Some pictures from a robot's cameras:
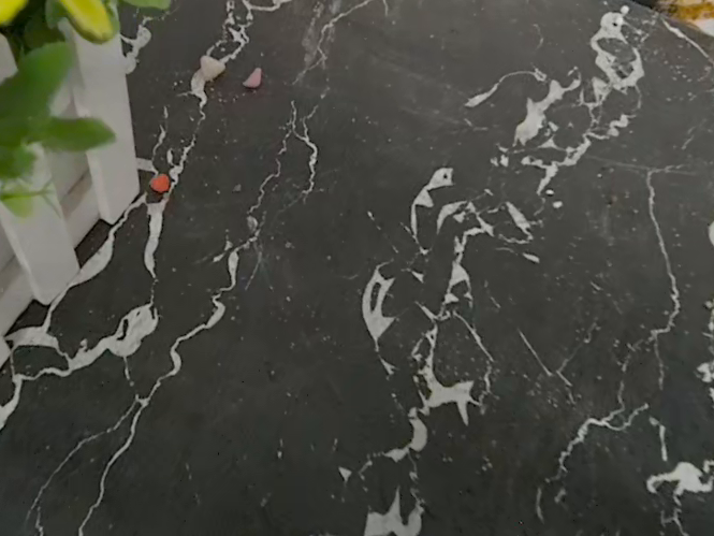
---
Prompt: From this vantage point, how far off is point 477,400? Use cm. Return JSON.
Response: {"result_cm": 26.3}

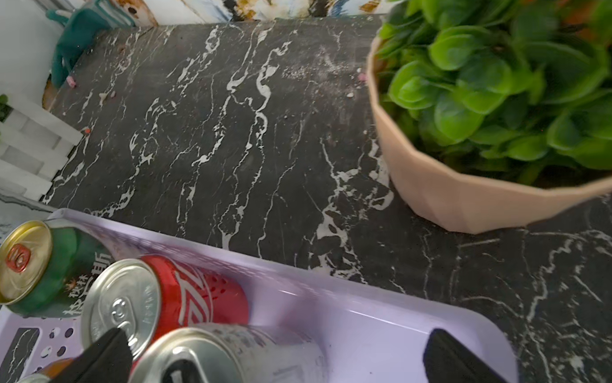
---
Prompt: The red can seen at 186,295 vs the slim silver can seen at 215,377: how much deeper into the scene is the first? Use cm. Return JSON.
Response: {"result_cm": 6.7}

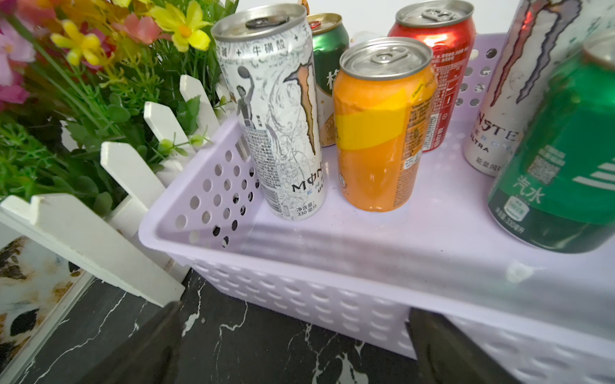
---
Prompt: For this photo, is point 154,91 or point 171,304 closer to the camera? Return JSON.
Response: {"result": "point 171,304"}

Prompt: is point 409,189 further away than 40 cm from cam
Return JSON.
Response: {"result": false}

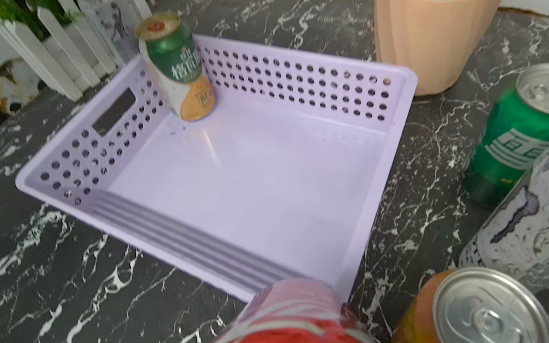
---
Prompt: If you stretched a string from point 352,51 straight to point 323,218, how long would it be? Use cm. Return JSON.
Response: {"result_cm": 28.3}

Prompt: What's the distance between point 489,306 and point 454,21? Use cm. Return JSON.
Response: {"result_cm": 26.9}

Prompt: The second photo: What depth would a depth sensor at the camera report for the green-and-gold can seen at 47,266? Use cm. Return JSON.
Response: {"result_cm": 19.3}

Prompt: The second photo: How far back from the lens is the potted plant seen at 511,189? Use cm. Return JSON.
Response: {"result_cm": 13.4}

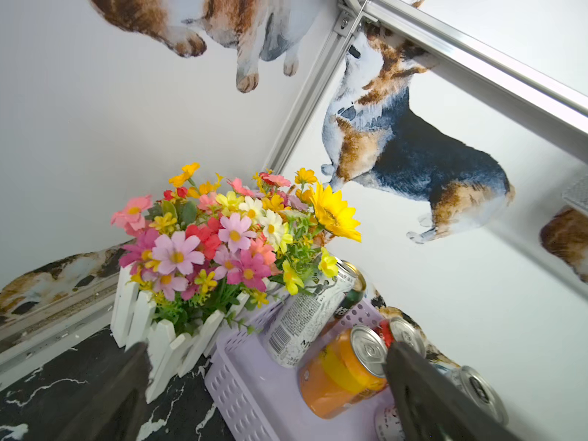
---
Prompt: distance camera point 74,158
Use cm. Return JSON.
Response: {"result_cm": 19.8}

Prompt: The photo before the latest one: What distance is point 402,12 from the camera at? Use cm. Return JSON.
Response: {"result_cm": 31.9}

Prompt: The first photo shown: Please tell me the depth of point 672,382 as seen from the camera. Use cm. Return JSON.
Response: {"result_cm": 28.2}

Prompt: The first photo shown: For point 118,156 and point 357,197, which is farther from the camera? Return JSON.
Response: {"result": "point 357,197"}

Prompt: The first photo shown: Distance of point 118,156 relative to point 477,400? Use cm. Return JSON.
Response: {"result_cm": 14.9}

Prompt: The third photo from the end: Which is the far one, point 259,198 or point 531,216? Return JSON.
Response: {"result": "point 259,198"}

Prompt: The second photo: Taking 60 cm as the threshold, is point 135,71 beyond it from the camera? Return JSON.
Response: {"result": false}

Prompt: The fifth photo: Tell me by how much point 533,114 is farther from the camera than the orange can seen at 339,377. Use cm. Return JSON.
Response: {"result_cm": 9.3}

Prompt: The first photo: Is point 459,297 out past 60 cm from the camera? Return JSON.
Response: {"result": false}

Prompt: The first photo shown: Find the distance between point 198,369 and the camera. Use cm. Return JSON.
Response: {"result_cm": 24.6}

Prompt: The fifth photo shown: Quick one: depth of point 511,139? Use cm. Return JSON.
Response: {"result_cm": 39.8}

